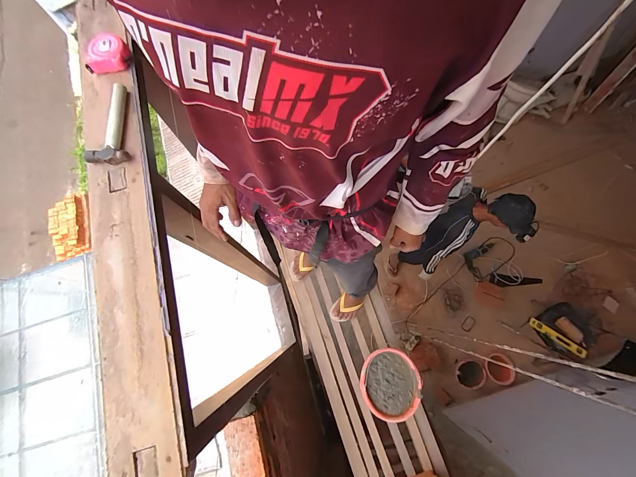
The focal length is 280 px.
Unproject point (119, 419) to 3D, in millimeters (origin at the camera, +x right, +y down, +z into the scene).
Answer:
(-347, 316, 483)

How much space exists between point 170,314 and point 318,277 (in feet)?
3.01

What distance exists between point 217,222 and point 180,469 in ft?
1.42

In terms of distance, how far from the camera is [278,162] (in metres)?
0.30

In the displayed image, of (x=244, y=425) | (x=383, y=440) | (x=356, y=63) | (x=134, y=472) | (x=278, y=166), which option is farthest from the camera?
(x=383, y=440)

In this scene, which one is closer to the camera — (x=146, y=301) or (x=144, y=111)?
(x=146, y=301)

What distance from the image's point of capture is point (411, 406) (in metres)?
1.11

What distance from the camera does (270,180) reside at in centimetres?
33.8

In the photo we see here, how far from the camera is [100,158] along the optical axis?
1.983 ft

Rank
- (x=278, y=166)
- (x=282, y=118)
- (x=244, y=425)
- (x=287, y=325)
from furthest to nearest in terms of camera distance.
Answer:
(x=287, y=325) > (x=244, y=425) > (x=278, y=166) > (x=282, y=118)

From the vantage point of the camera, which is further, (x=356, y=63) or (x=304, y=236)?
(x=304, y=236)

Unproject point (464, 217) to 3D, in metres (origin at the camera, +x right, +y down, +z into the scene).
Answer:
(0.928, -0.133, 1.743)

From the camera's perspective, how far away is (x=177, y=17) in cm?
18.3

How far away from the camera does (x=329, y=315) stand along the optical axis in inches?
53.57

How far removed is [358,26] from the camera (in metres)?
0.16

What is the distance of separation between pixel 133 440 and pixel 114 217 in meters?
0.42

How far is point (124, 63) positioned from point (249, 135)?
2.274 ft

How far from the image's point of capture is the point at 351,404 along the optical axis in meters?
1.24

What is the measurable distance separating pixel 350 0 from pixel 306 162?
14.8 centimetres

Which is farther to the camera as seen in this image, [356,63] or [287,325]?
[287,325]

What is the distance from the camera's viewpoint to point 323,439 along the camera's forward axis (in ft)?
7.72

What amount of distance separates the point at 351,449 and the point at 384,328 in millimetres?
522

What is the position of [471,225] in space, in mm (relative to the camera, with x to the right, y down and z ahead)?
(958, -83, 1720)
